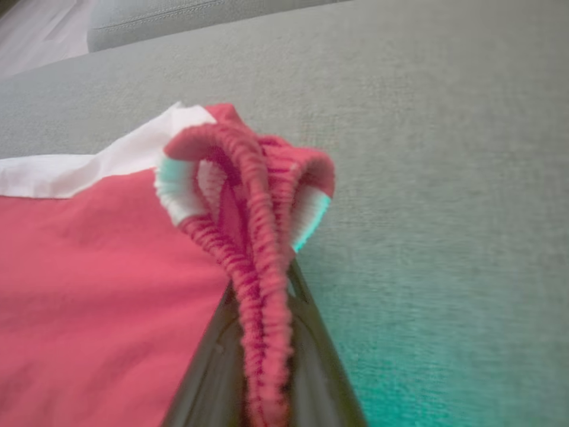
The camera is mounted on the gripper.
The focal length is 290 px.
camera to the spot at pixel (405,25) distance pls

The camera is 21.6cm from the spot at pixel (405,25).

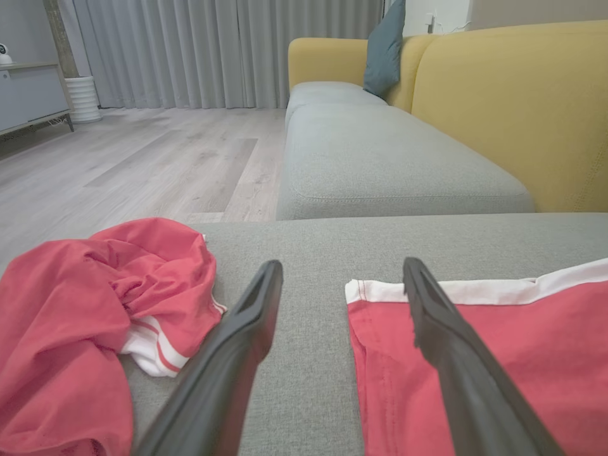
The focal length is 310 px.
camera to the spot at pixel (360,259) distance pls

The camera is 34.2cm from the spot at pixel (360,259).

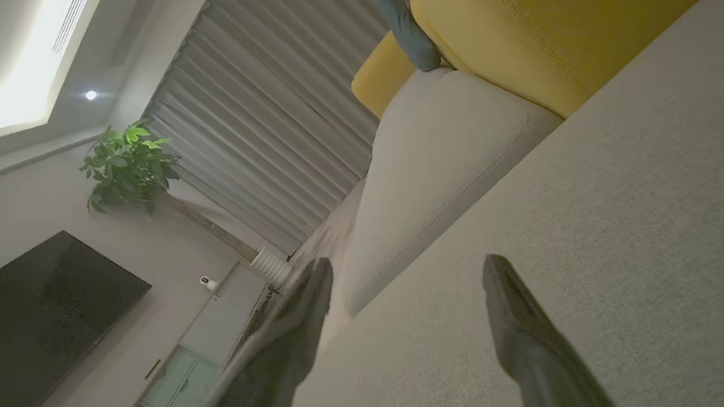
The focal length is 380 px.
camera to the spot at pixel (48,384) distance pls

The camera is 208.6cm from the spot at pixel (48,384).

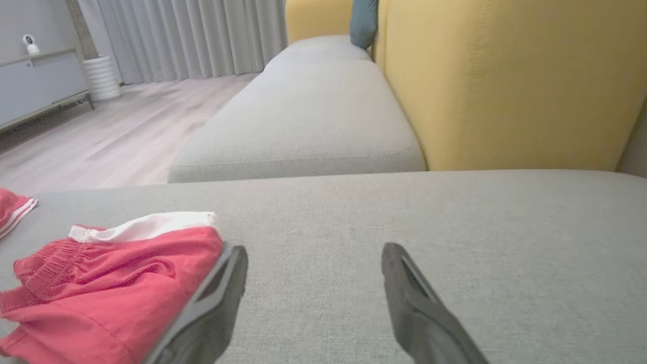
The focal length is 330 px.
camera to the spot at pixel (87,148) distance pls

The camera is 196.8cm from the spot at pixel (87,148).

